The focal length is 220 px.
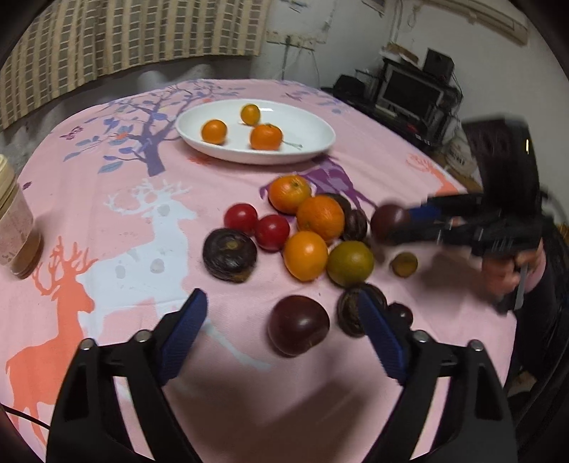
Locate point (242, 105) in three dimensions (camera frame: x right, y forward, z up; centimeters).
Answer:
(-8.0, 38.3, 26.0)

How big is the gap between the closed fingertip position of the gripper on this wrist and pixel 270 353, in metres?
0.045

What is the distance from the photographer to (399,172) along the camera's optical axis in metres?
0.340

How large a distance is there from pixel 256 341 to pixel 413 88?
167.7 cm

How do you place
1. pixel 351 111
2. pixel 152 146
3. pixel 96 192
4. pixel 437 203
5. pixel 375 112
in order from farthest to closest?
pixel 375 112 > pixel 351 111 > pixel 152 146 > pixel 96 192 > pixel 437 203

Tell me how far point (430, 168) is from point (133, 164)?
21.70 inches

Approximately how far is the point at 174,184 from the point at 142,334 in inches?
7.81

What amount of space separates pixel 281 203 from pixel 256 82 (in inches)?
25.23

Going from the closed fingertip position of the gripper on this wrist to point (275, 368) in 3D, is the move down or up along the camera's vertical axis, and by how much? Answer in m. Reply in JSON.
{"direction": "down", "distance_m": 0.053}

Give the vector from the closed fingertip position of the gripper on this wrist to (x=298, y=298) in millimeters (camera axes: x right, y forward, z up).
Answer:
(10, 0, -5)

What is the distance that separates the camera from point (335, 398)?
0.114m

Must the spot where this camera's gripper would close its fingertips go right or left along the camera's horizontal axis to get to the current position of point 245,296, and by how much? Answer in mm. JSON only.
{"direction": "left", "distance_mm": 27}

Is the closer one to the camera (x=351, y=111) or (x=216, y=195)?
(x=216, y=195)

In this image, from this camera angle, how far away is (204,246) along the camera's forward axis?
15.9 centimetres

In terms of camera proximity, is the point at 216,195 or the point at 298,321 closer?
the point at 298,321

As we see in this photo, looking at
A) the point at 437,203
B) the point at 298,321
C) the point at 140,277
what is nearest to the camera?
the point at 298,321

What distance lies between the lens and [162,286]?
14.8 centimetres

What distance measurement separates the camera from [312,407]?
0.356 ft

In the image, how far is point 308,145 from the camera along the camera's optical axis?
13.05 inches

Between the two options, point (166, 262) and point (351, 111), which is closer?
point (166, 262)

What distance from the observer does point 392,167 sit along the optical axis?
0.345m

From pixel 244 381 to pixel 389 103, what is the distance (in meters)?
1.752

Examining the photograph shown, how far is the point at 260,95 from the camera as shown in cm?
52.5

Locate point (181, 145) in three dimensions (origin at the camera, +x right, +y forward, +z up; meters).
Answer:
(-0.149, 0.282, 0.132)

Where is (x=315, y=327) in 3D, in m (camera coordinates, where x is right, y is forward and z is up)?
(0.020, 0.121, -0.055)

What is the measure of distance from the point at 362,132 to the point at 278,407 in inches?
19.71

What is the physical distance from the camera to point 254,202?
0.227m
